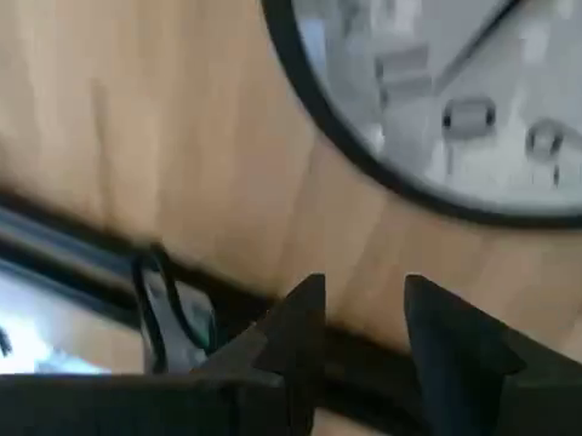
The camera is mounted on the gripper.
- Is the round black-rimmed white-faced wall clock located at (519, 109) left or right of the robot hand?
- Right.
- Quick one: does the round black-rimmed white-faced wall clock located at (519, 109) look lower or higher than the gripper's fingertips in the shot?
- Higher.
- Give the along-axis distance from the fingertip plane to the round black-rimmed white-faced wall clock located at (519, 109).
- 8.5 centimetres.
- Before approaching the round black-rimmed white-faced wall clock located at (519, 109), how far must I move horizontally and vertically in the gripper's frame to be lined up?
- 7.5 centimetres to the right, 4.3 centimetres up.
